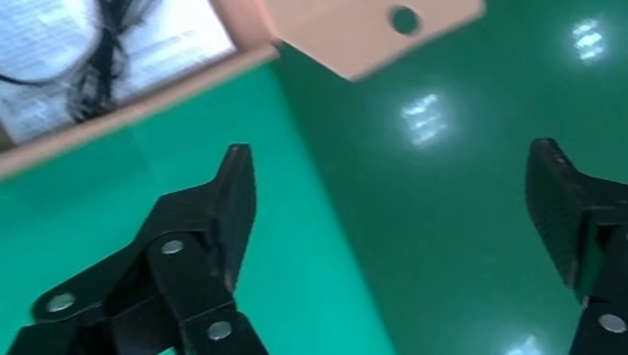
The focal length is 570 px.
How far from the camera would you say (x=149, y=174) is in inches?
15.04

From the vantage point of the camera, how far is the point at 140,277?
0.111m

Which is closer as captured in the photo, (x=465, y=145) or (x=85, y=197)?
(x=85, y=197)

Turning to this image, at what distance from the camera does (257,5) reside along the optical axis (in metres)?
0.361

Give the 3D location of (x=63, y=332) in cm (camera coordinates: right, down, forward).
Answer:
(-3.9, 2.4, 9.4)

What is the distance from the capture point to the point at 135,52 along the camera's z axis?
37.6cm

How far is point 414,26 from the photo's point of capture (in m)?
0.402

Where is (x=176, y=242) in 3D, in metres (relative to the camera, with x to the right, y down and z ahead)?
(-0.026, 0.012, 0.113)

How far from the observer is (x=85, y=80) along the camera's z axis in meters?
0.363

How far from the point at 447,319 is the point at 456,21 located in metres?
0.248

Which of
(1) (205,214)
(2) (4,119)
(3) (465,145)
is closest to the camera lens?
(1) (205,214)

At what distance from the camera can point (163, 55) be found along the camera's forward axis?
15.13 inches

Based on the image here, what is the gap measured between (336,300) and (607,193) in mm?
333

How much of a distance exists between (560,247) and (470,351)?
1.314ft

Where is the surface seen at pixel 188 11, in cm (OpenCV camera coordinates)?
(-8.6, -11.5, 39.3)

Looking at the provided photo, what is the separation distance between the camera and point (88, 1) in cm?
36.5

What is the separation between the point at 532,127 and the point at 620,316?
0.490 metres

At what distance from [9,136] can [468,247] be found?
361 millimetres

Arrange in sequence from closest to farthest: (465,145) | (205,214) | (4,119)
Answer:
(205,214), (4,119), (465,145)

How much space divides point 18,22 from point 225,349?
1.085 ft

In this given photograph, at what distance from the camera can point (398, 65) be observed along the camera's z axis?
47.5cm

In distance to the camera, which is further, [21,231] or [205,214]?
[21,231]
